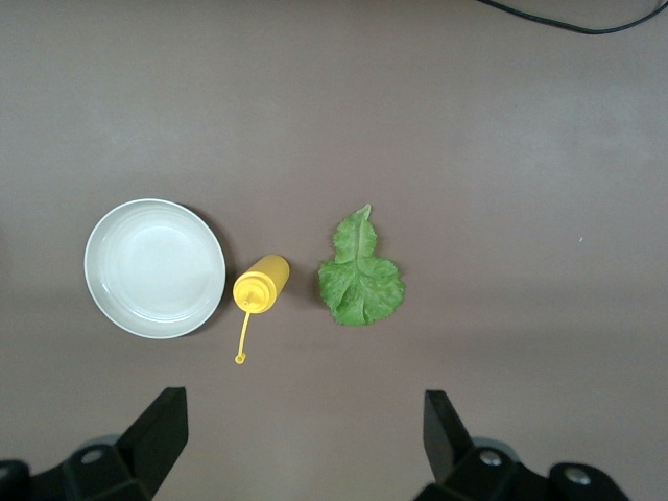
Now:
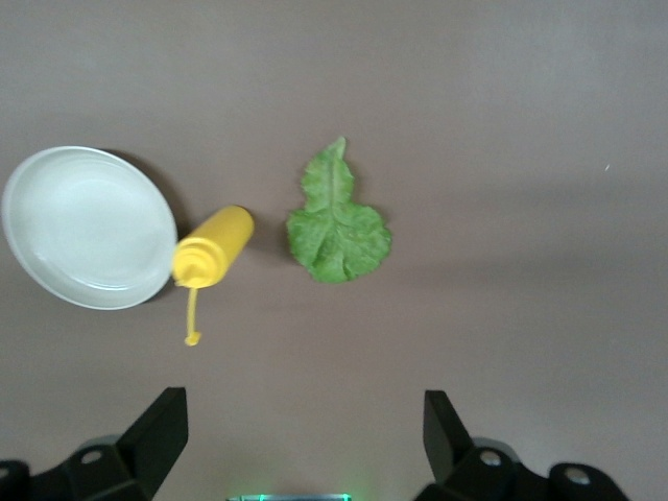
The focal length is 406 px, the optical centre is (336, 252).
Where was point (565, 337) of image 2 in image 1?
[555, 387]
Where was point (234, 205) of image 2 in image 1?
[275, 254]
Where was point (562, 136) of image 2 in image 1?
[543, 212]
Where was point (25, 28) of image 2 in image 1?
[132, 112]
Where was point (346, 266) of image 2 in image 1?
[365, 311]
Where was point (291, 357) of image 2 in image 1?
[311, 394]
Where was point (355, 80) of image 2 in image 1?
[380, 162]
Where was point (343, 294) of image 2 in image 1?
[361, 337]
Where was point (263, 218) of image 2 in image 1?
[298, 267]
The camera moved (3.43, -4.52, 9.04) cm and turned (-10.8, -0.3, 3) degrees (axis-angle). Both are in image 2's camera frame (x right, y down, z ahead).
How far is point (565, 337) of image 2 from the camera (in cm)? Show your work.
Match in image 1: (555, 387)
Lens distortion: small
With the camera's turn undone = (555, 387) rotated by (10.8, 0.3, -3) degrees = (553, 295)
Shift in y = 295 − 337 = -42 px
Pixels from centre = 295 − 252 = 43 px
Depth = (focal length × move down − pixels from centre × move ahead) ÷ shift = (406 × (-4.52) − 43 × 9.04) ÷ (-42) = (-1835.12 − 388.72) ÷ (-42) = -2223.84 ÷ (-42) = 52.9 cm
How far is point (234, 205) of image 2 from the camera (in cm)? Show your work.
Match in image 1: (275, 254)
Lens distortion: small
With the camera's turn undone = (275, 254) rotated by (10.8, 0.3, -3) degrees = (274, 180)
Shift in x = 274 − 234 = 40 px
Pixels from centre = 274 − 336 = -62 px
Depth = (focal length × move right − pixels from centre × move ahead) ÷ shift = (406 × 3.43 − (-62) × 9.04) ÷ 40 = (1392.58 − (-560.48)) ÷ 40 = 1953.06 ÷ 40 = 48.8 cm
